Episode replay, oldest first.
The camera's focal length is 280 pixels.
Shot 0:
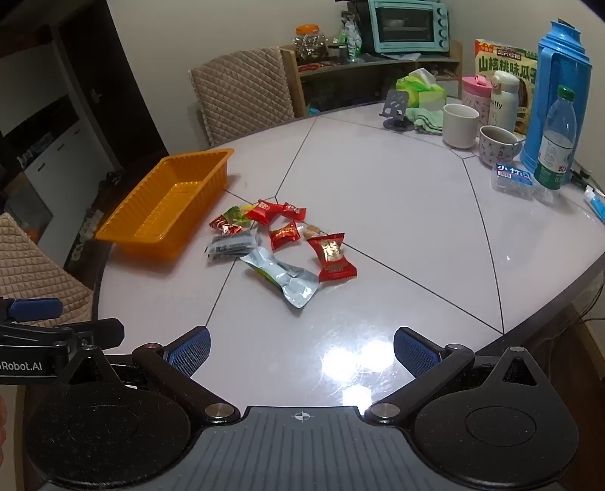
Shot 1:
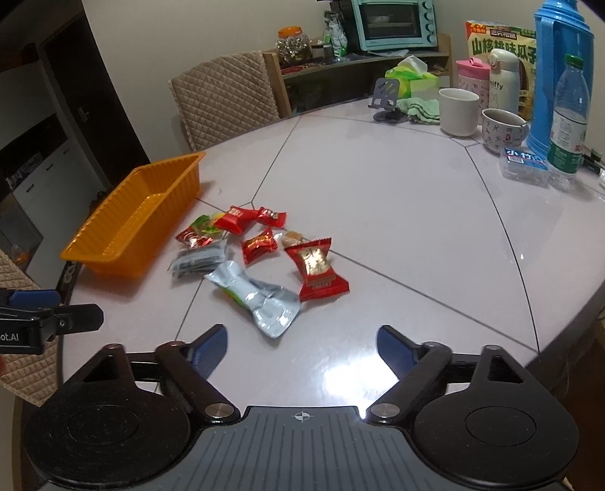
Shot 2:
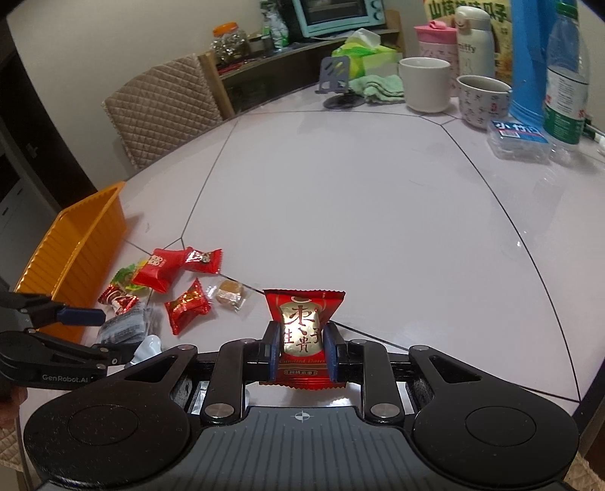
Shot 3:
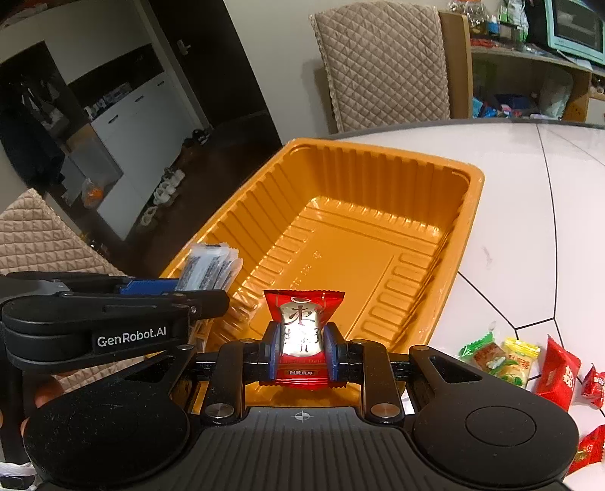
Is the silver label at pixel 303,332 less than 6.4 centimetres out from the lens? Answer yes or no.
No.

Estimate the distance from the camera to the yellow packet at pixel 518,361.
14.9 centimetres.

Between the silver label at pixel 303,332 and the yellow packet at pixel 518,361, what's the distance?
16.0 centimetres.

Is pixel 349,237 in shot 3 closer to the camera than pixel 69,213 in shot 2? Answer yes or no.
Yes.

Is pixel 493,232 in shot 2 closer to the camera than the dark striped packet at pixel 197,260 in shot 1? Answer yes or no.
Yes.

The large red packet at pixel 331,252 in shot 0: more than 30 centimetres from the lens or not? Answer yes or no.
Yes.

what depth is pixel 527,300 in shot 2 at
17.1 centimetres.

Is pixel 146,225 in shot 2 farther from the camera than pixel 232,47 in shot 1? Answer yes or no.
No.

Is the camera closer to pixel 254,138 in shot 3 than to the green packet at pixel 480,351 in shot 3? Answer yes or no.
No.

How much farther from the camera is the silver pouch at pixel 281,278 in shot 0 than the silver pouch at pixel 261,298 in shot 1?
7.9 centimetres.

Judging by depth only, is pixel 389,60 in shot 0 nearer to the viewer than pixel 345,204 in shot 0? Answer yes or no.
No.

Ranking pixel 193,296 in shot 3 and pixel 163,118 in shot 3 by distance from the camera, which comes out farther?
Pixel 163,118 in shot 3.

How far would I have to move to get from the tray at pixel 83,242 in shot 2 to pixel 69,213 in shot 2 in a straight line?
20.8 centimetres.

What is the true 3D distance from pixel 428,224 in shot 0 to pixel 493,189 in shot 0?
18.1 centimetres.

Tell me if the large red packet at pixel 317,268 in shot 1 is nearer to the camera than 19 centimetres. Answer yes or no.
No.

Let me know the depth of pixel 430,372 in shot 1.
7.1 centimetres.

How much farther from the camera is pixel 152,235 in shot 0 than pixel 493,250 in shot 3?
29.2 centimetres.

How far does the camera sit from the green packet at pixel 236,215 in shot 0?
47.6 centimetres.

